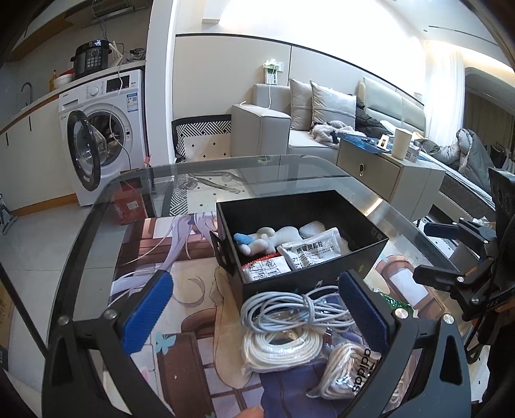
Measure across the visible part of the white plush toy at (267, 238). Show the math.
Actual size ≈ 3.5 cm
Endpoints: (262, 227), (274, 252)
Size in the image = √((274 - 262)² + (252 - 227)²) = 28 px
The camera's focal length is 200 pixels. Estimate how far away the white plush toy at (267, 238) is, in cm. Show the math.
Depth = focal length · actual size / size in the image = 200 · 3.5 / 28 = 25.0 cm
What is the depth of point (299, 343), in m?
0.148
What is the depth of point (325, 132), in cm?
120.3
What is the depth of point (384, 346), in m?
0.051
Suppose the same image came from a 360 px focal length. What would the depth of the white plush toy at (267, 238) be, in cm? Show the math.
Depth = focal length · actual size / size in the image = 360 · 3.5 / 28 = 45.0 cm
